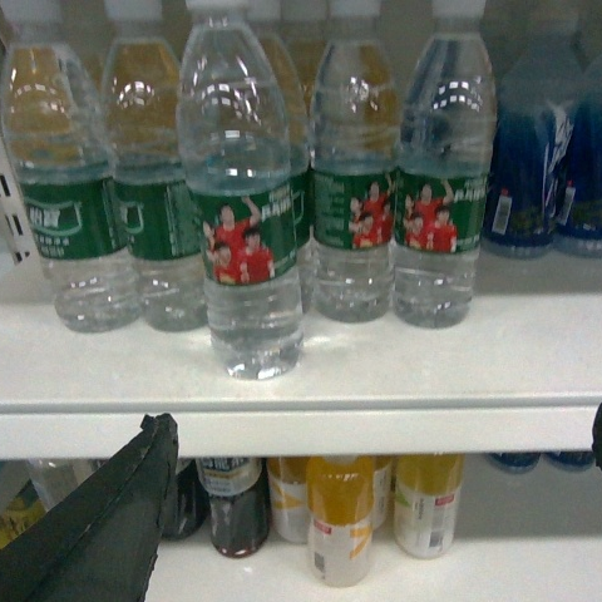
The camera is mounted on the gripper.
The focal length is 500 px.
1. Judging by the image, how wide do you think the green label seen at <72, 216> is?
5.5 cm
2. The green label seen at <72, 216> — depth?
33.1 cm
